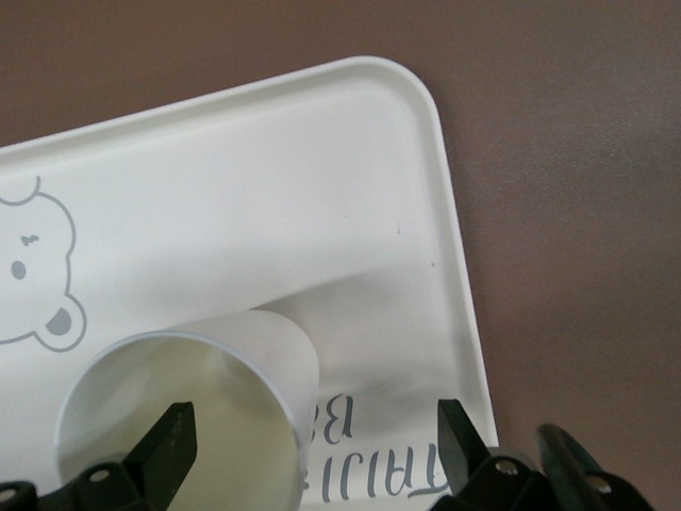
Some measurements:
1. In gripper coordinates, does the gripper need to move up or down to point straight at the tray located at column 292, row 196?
up
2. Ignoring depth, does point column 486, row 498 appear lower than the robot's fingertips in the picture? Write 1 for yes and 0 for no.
1
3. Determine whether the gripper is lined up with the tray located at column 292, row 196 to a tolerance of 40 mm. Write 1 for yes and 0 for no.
0
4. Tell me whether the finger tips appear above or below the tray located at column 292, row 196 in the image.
below
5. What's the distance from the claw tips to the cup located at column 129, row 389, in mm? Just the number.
71
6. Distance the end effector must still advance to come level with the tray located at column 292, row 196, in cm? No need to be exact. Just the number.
4
